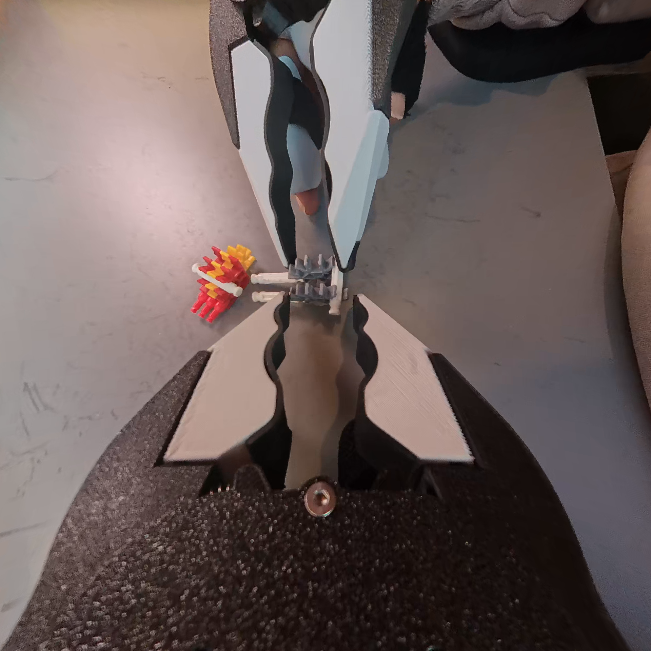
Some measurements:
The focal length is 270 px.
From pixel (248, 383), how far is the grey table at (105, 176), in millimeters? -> ~235mm
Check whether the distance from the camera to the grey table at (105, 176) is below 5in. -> No
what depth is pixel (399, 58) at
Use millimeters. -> It's about 129mm away.
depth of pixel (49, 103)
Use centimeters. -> That's 24.2cm.
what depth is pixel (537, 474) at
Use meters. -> It's roughly 0.060m from the lens.
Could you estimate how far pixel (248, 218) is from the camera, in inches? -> Around 7.5in.
